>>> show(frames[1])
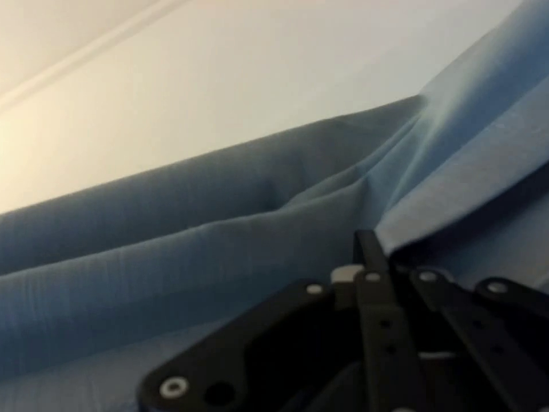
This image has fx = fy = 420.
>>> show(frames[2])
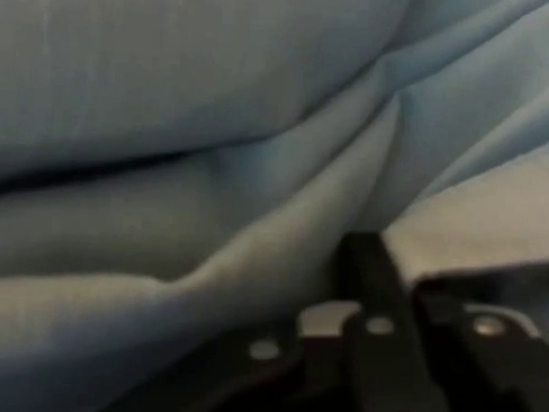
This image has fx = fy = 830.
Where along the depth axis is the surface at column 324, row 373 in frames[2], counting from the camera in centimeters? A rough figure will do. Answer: 12
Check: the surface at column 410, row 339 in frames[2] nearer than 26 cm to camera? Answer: Yes.
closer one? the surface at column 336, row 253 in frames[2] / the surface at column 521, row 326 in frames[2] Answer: surface at column 521, row 326 in frames[2]
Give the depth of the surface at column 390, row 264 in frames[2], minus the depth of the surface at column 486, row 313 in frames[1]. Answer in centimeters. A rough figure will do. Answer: 5
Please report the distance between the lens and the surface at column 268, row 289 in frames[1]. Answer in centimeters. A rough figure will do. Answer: 20
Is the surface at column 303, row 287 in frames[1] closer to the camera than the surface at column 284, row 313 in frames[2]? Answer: Yes.
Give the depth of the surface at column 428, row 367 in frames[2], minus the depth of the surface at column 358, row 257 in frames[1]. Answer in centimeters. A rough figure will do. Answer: -4
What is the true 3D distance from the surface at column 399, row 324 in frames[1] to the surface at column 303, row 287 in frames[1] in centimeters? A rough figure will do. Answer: 3
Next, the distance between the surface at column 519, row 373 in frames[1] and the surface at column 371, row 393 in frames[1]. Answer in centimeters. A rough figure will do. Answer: 3
